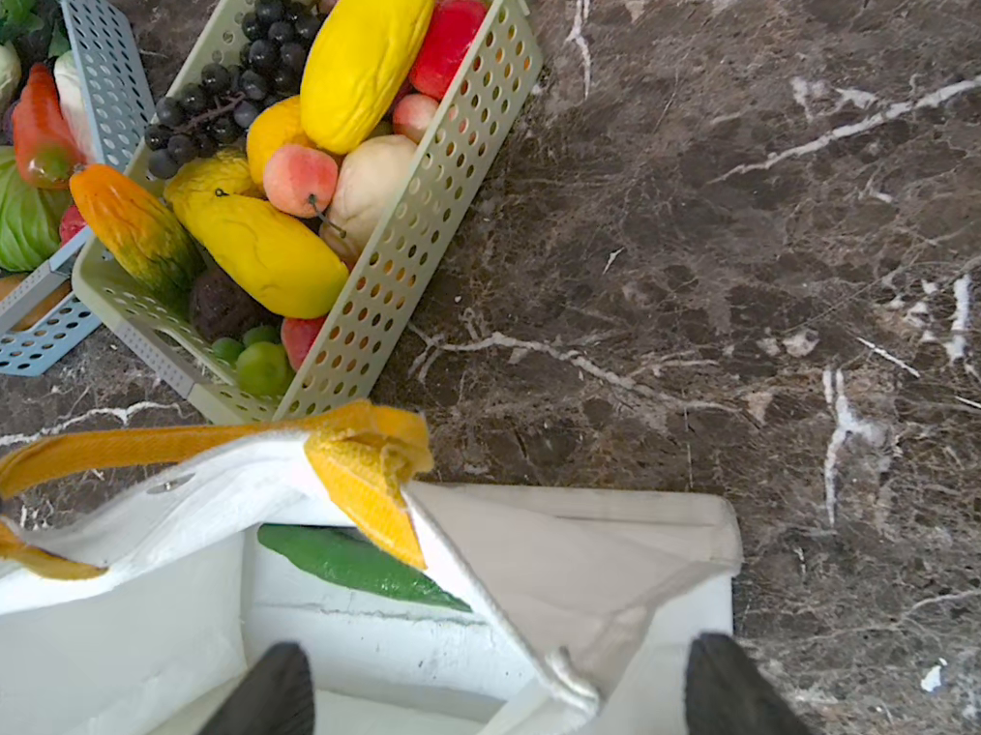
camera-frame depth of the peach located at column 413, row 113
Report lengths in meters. 0.417 m
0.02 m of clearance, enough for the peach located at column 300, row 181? no
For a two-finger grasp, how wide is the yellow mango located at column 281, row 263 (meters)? 0.046 m
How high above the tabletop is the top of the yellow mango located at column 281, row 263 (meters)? 0.095 m
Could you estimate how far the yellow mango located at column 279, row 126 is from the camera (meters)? 0.407 m
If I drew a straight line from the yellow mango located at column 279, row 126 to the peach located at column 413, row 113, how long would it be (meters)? 0.084 m
